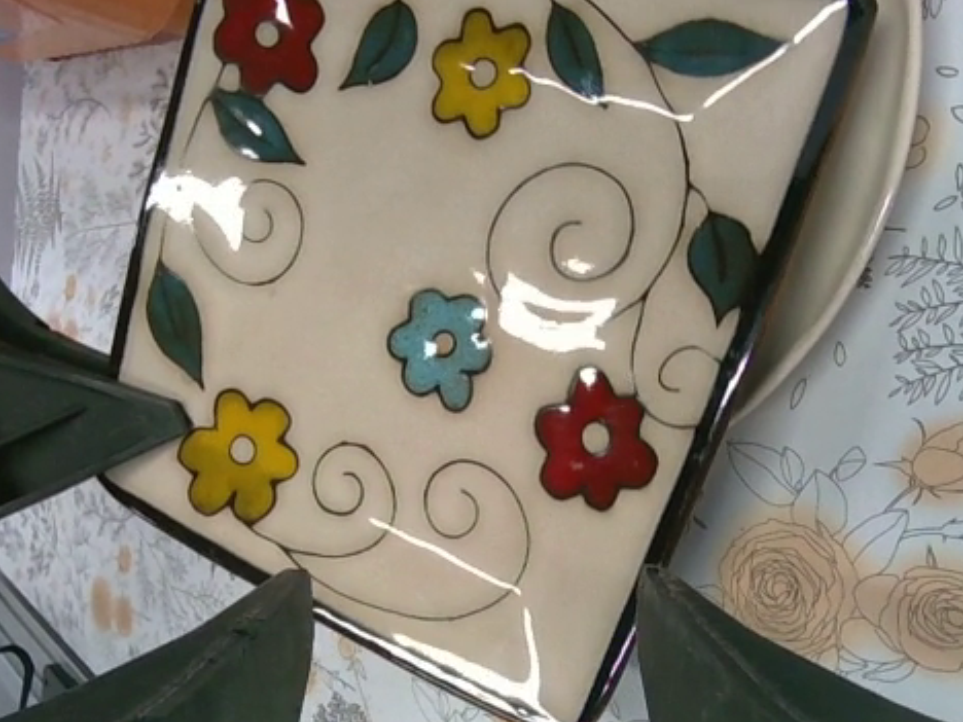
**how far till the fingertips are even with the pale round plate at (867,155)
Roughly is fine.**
11 cm

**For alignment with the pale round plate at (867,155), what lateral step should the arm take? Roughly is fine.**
right: 10 cm

